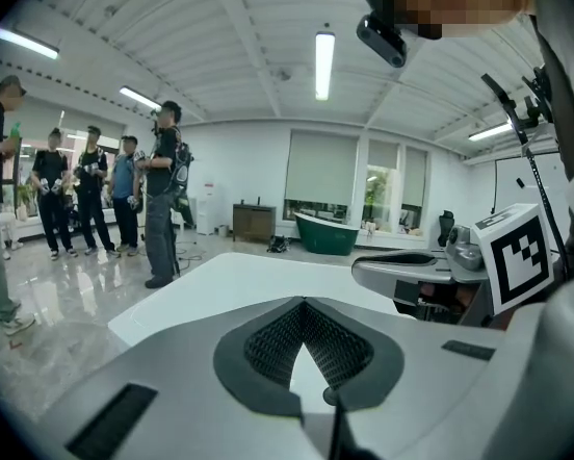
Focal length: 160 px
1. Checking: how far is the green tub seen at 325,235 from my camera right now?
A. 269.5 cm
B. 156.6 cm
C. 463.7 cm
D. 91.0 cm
A.
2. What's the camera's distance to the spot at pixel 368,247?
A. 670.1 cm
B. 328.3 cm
B.
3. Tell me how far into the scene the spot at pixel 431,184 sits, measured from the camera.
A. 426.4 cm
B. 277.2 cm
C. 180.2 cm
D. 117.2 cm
B.
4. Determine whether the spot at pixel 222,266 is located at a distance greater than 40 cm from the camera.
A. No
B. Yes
B.
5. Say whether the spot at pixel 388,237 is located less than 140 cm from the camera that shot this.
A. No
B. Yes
A.
